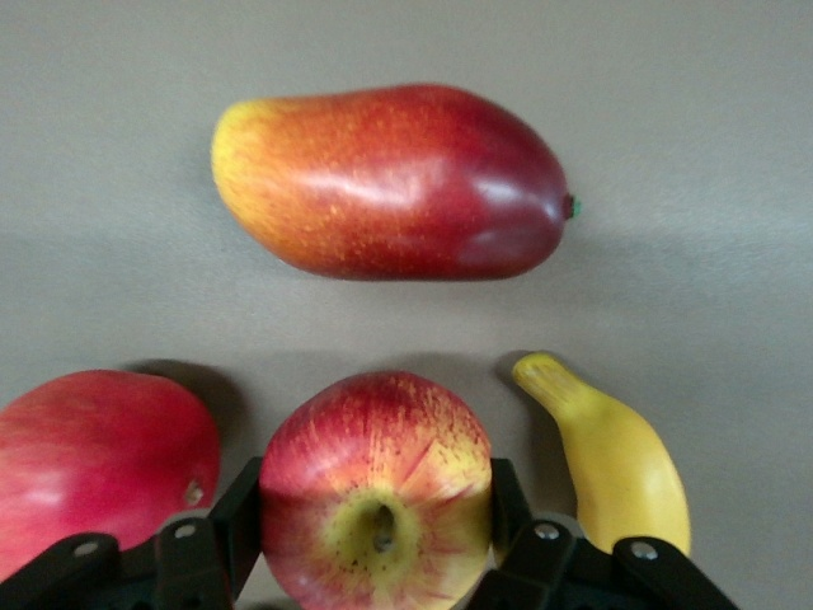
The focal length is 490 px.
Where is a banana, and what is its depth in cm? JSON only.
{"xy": [628, 486], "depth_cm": 17.9}
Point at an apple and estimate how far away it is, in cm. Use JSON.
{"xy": [376, 469], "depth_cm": 13.0}
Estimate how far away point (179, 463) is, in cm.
16.4
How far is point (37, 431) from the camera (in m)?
0.150
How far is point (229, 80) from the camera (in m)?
0.195
